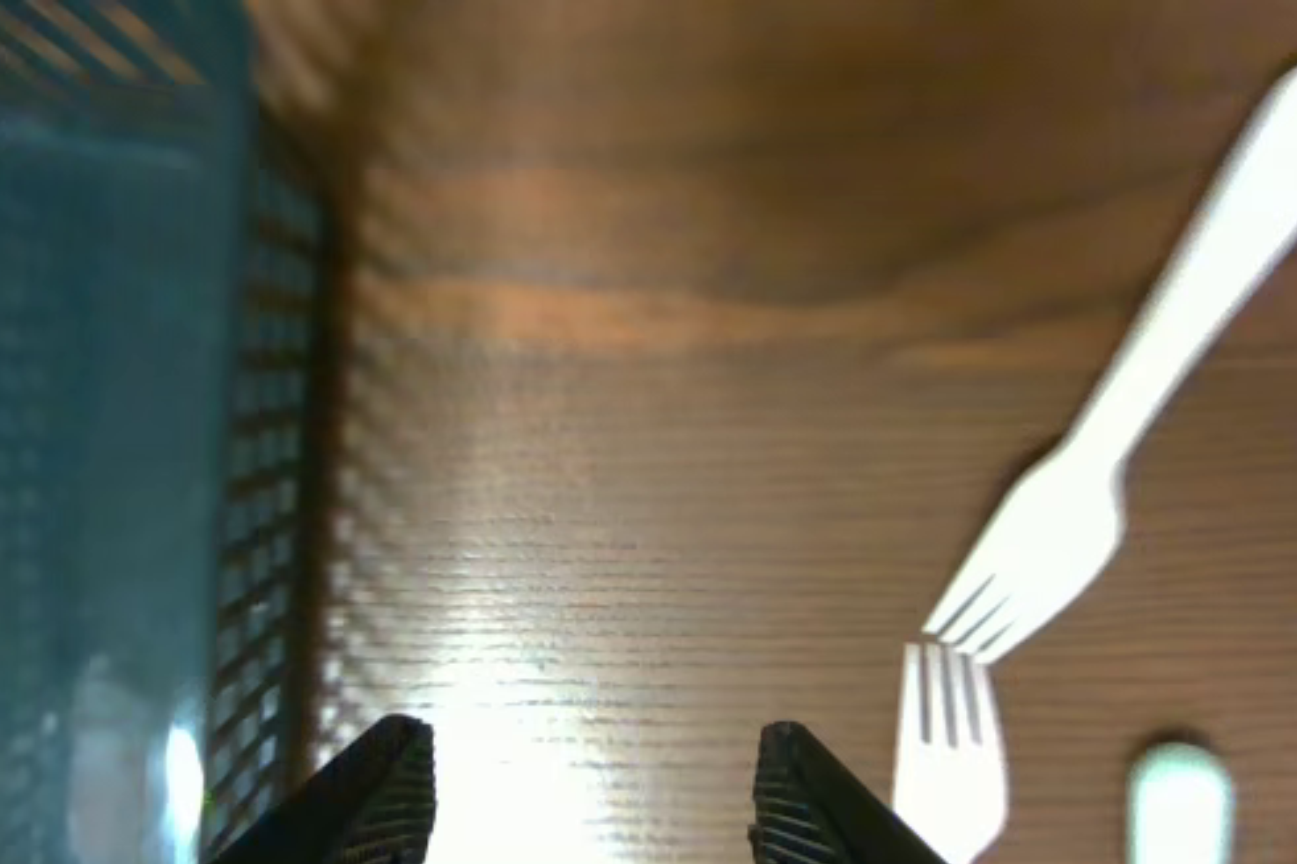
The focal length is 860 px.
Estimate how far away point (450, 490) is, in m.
0.219
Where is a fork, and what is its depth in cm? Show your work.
Position in the image: (952, 762)
Opposite edges: (896, 759), (1005, 759)
Apparent span = 1005 - 896 = 109 px
Real span ≈ 2.8 cm
Distance = focal length · real span / apparent span = 860 · 2.8 / 109 = 22.1 cm
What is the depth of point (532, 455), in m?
0.217
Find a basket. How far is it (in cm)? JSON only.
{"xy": [43, 236], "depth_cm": 21.3}
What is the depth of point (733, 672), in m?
0.221
